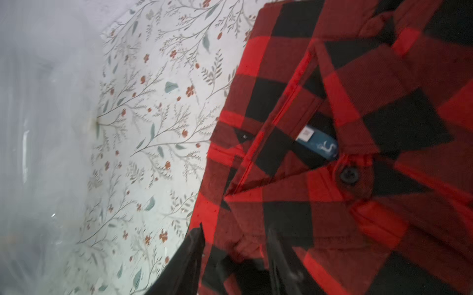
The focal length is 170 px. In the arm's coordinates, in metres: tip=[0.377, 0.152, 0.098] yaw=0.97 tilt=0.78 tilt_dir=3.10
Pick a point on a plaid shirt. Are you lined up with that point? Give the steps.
Plaid shirt: at (359, 102)
Where the gripper would land if it went straight down: (265, 217)
Offset right in the picture ≈ 0.075 m
Offset up in the picture ≈ 0.085 m
Picture right, in the arm's axes = (cos(yaw), sin(yaw)) = (cos(0.97), sin(0.97)) = (0.565, 0.825)
Picture up, in the arm's axes = (-sin(yaw), cos(yaw)) = (-0.825, 0.565)
Move = offset right × picture right + offset up × picture up = 0.075 × (0.565, 0.825) + 0.085 × (-0.825, 0.565) = (-0.028, 0.110) m
New position = tip + move = (0.377, 0.152) + (-0.028, 0.110) = (0.349, 0.262) m
Length of the move = √((-0.028)² + 0.110²) = 0.114 m
Lined up (within 0.02 m)? 0.114 ≥ 0.02, so no
